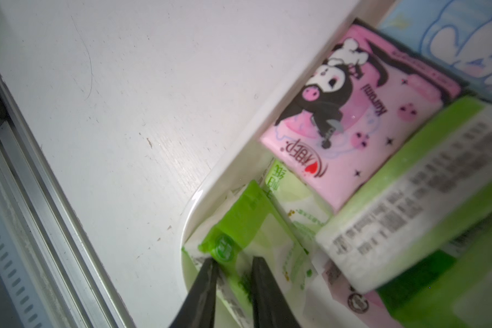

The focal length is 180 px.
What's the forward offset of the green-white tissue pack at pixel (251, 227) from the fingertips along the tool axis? Roughly 0.4 inches ahead of the tips.
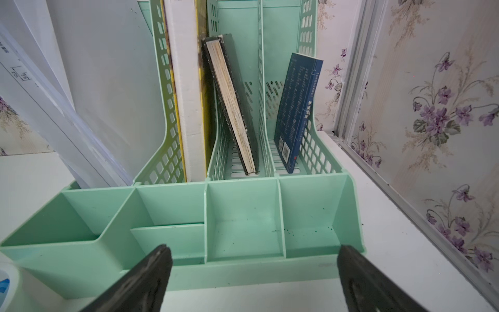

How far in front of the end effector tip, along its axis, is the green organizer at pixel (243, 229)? Around 3.6 inches forward.
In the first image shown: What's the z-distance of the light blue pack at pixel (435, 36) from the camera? Approximately 3.1 inches.
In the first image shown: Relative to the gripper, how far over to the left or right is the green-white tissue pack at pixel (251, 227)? Just about 0.4 inches to the right.
